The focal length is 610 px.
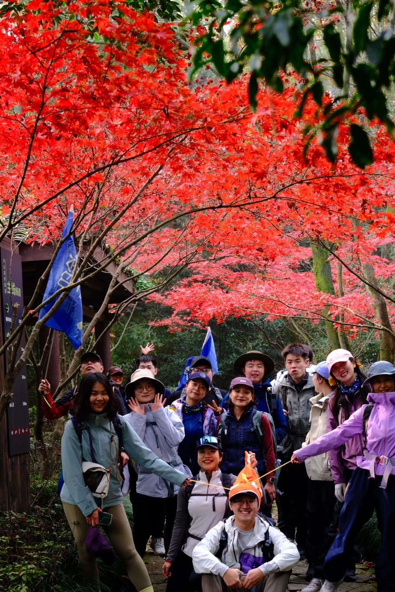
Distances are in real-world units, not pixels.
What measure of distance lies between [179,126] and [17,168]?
87.6 inches

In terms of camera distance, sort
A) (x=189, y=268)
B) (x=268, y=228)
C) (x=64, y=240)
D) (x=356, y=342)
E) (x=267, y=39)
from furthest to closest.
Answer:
(x=189, y=268) > (x=356, y=342) > (x=268, y=228) > (x=64, y=240) > (x=267, y=39)

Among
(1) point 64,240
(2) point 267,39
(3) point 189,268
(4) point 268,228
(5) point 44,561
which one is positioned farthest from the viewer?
(3) point 189,268

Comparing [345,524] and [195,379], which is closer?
[345,524]

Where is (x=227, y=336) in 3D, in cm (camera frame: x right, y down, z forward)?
(105, 140, 2087)

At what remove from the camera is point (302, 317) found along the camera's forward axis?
9.15 m

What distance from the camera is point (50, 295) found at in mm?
5282

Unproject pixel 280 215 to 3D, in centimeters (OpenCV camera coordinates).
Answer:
(102, -100, 749)

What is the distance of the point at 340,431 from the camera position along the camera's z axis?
4891 mm

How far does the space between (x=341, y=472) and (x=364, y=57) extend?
11.6 meters

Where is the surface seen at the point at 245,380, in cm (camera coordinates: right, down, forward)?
(43, 75, 538)

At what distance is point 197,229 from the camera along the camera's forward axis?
848cm

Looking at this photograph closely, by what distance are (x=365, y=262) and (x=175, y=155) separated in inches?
202

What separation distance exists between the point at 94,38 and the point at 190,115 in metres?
1.10

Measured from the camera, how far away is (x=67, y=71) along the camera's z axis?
472 cm

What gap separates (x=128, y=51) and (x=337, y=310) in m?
8.23

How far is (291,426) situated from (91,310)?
24.1ft

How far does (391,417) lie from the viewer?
15.1 ft

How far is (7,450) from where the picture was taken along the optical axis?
5749 millimetres

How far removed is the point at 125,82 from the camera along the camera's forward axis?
4.63 meters

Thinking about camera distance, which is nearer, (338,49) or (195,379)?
(338,49)

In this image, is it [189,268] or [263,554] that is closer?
[263,554]

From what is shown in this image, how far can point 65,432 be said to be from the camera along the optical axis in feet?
14.4
